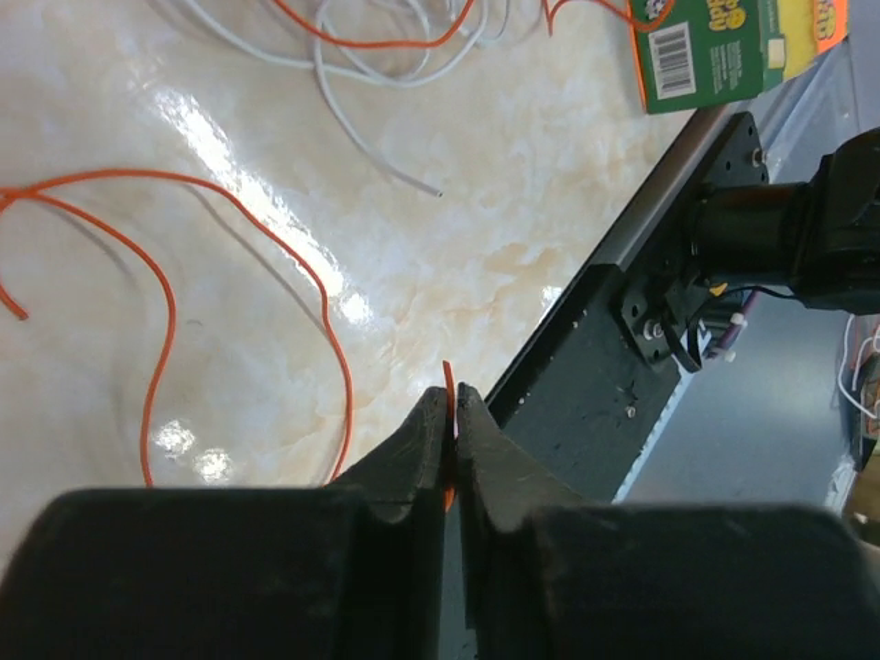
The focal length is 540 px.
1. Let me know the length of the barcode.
about 0.036 m
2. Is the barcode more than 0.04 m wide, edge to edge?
no
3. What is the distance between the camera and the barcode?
about 0.287 m
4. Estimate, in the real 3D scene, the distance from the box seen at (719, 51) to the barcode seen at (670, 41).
about 0.028 m
